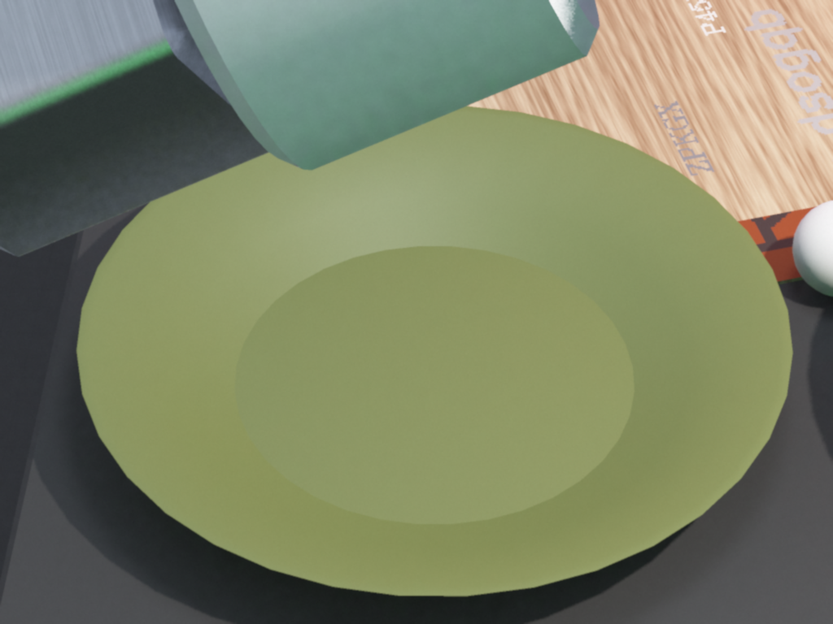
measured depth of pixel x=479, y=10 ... 44 cm
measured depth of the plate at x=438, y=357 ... 85 cm
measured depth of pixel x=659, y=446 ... 82 cm
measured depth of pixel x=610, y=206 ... 88 cm
